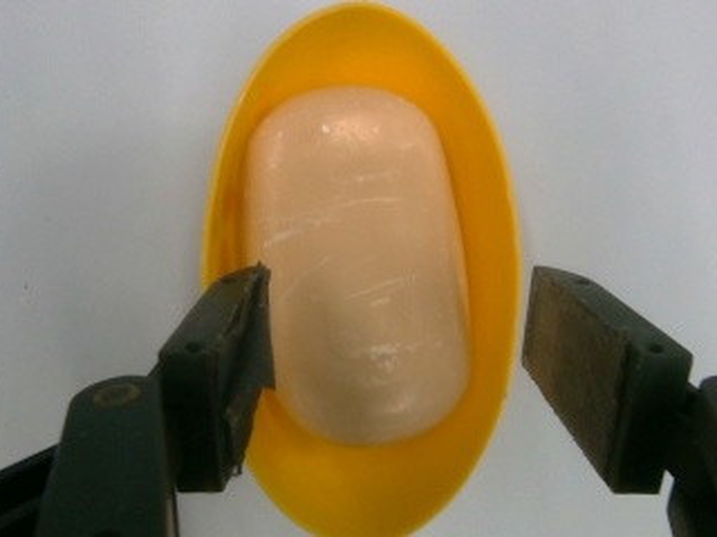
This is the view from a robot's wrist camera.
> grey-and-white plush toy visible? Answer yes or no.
no
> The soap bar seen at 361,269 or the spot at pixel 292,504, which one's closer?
spot at pixel 292,504
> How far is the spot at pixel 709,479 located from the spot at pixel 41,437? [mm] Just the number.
176
